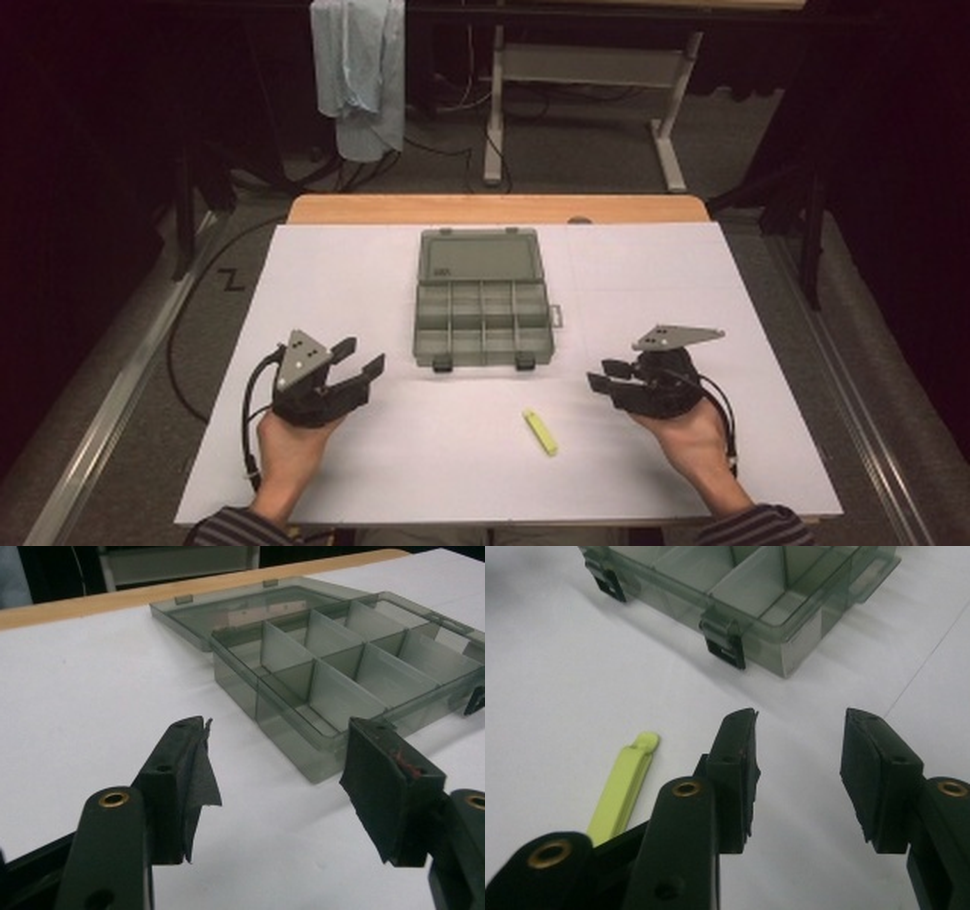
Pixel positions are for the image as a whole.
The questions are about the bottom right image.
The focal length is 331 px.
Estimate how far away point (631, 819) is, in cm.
16.1
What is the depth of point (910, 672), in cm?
18.2
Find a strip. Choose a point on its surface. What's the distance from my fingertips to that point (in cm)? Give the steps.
Where the fingertips would meet: at (800, 746), depth ≈ 11.2 cm
Strip: at (625, 783), depth ≈ 16.0 cm
Forward = object depth − fingertip depth = 16.0 − 11.2 = 4.8 cm
Right of the fingertips ≈ -8.1 cm
Down from the fingertips ≈ 2.0 cm
Distance = √(forward² + right² + down²) = √(4.8² + (-8.1)² + 2.0²) = 9.6 cm
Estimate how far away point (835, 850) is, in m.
0.142
